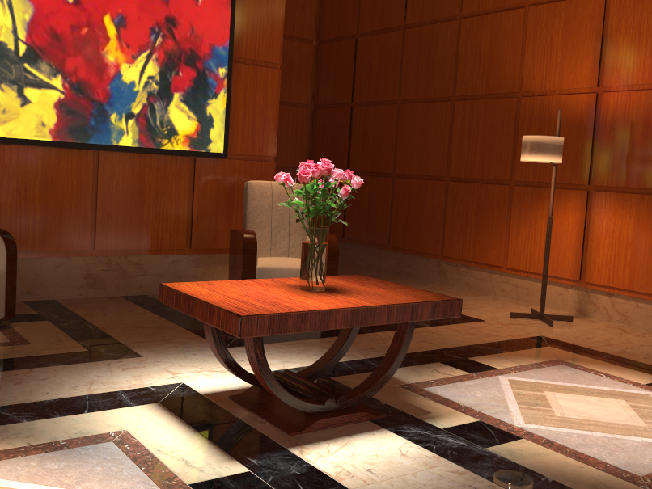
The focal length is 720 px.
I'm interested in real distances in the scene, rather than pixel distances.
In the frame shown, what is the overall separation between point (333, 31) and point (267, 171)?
3.24 metres

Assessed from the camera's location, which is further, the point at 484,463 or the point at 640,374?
the point at 640,374

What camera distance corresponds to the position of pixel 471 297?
663cm

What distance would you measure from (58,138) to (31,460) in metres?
3.08

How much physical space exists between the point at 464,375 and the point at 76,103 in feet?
10.7

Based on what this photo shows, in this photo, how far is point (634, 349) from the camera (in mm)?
4960

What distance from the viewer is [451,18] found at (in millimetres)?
7189

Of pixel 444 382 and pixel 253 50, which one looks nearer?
pixel 444 382

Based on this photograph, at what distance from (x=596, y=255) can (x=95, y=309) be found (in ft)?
13.0

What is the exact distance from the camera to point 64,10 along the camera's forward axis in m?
4.95

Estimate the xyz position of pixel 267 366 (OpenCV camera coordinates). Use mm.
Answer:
(-234, 486, 2866)

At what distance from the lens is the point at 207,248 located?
19.5 feet

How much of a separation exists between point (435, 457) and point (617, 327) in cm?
341

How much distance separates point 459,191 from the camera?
7110mm

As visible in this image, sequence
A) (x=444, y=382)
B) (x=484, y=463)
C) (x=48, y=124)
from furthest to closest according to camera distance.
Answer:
(x=48, y=124)
(x=444, y=382)
(x=484, y=463)

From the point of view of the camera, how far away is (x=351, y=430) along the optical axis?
304 centimetres

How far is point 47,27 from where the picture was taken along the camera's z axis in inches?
192

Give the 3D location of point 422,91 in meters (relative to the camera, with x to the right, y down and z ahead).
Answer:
(1.01, -1.60, 7.50)

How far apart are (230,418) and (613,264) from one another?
12.8 feet

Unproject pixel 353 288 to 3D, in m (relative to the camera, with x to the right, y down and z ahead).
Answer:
(0.13, 0.20, 3.39)

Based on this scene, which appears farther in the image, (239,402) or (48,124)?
(48,124)

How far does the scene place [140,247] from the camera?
557cm

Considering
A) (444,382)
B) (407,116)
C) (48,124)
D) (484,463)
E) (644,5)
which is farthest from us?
(407,116)
